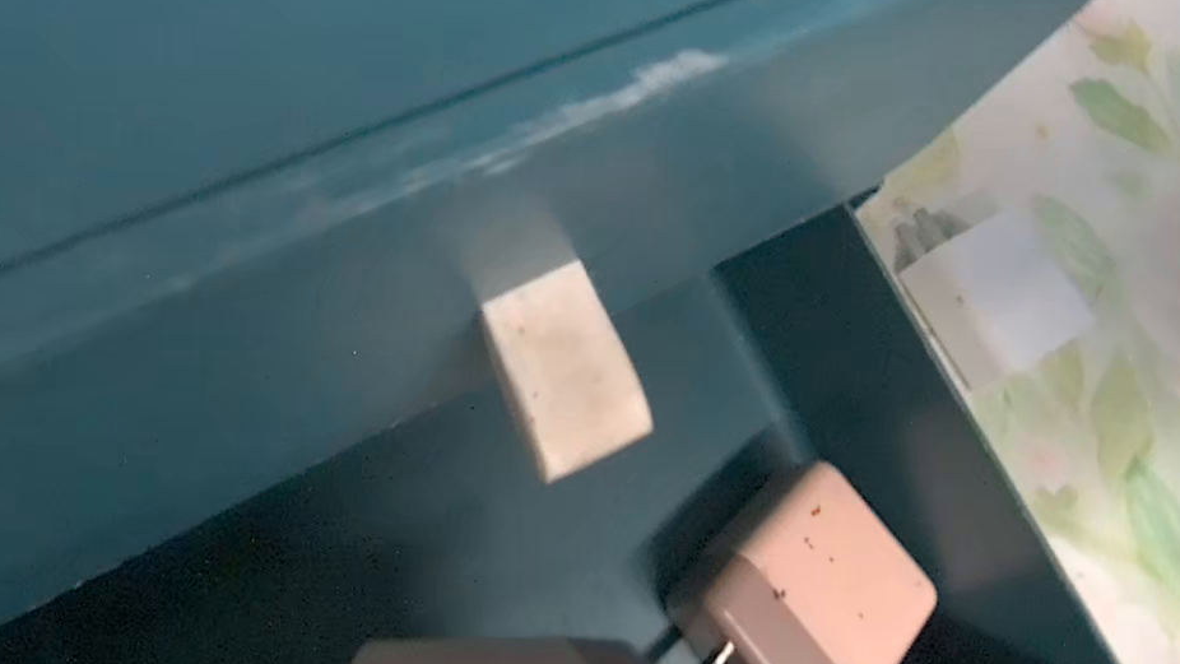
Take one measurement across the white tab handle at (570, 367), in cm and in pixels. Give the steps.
Real span: about 1.6 cm
Edge pixels: (507, 395), (622, 345)
Apparent span = sqrt((622 - 507)^2 + (395 - 345)^2) = 125 px
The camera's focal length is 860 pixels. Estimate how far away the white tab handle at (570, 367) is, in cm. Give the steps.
Depth = focal length * real span / apparent span = 860 * 1.6 / 125 = 11.0 cm
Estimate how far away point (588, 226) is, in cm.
10.5
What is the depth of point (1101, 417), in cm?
34.0
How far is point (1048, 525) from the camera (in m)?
0.32
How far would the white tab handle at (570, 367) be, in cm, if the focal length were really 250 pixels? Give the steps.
Depth = focal length * real span / apparent span = 250 * 1.6 / 125 = 3.2 cm
